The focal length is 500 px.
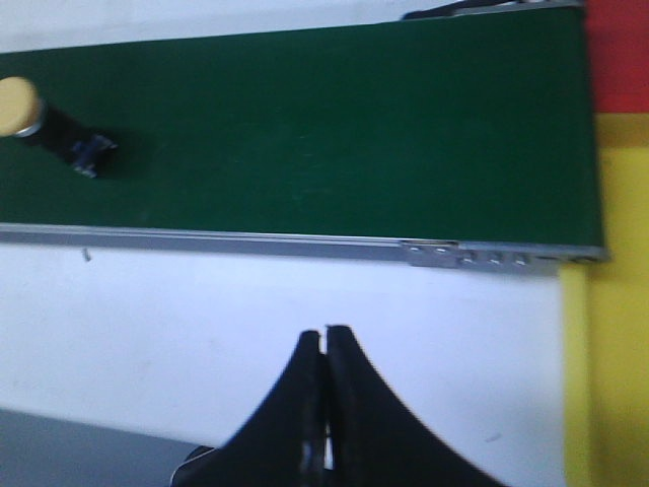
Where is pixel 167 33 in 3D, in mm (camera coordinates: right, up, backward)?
(-144, 185, -472)

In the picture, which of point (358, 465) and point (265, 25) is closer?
point (358, 465)

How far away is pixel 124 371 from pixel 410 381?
0.22 metres

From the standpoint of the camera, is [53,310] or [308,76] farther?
[53,310]

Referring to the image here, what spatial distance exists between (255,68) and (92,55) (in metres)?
0.14

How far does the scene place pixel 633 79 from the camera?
1.168 ft

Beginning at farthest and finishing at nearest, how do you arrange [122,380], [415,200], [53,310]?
[53,310], [122,380], [415,200]

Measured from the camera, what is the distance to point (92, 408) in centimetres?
39.4

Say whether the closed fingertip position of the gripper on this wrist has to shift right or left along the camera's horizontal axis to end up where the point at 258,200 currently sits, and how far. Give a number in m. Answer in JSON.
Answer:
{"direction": "left", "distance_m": 0.044}

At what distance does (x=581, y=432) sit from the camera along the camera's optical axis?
290mm

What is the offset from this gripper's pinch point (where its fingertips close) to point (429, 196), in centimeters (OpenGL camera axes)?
(6.2, 5.3, -18.5)

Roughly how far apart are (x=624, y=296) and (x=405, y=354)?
0.14 m

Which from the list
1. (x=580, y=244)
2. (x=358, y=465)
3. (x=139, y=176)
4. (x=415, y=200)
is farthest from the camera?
(x=139, y=176)

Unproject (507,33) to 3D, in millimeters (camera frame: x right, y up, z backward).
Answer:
(116, 123, -314)

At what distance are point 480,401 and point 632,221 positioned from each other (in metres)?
0.16

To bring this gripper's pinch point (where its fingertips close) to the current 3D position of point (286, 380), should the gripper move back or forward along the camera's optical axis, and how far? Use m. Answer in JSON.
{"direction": "back", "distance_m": 0.027}

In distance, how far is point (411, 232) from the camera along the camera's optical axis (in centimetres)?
29.9

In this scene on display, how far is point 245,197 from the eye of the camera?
33.1 cm

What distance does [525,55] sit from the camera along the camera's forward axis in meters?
0.31

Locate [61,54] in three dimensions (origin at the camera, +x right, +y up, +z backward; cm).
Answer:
(-20.6, 14.1, -40.0)

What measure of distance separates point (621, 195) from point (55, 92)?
16.57 inches

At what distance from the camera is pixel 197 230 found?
334mm

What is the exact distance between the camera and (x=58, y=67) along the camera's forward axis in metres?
0.40

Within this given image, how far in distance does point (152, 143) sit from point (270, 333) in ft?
0.53

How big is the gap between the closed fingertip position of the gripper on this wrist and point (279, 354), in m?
0.26

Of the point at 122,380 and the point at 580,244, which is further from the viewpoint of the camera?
the point at 122,380

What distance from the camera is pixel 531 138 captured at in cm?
29.5
